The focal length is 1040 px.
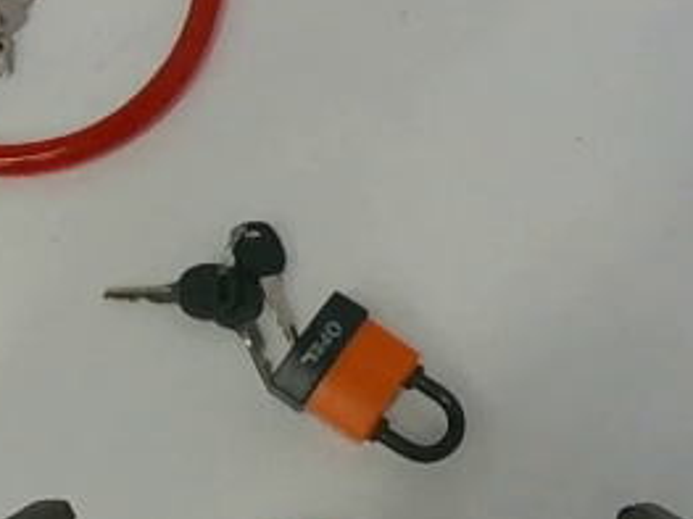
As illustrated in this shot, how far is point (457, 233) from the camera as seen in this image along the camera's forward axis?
431 millimetres

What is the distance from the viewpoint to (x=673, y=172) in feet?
1.463

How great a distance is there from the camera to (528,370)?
40.9 centimetres

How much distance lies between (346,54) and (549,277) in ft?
0.432

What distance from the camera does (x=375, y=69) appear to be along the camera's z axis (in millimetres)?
459

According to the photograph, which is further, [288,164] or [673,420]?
[288,164]

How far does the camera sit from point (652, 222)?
436 mm

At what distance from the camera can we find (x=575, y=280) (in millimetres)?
425

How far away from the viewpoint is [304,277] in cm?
42.0

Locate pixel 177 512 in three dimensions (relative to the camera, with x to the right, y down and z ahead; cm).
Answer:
(-6.4, 9.6, 38.1)

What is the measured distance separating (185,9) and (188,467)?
203 mm

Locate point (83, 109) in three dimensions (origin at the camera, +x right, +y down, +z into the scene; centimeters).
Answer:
(-11.1, -6.2, 44.6)

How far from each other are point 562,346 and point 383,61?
0.146 m

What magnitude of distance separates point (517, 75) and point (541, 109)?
1.9 cm

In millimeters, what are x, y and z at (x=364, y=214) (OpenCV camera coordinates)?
(8, -17, 432)

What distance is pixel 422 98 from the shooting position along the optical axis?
1.491 ft

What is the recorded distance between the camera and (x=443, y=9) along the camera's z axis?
472mm

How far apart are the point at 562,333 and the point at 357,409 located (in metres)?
0.094

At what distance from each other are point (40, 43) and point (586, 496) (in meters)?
0.296
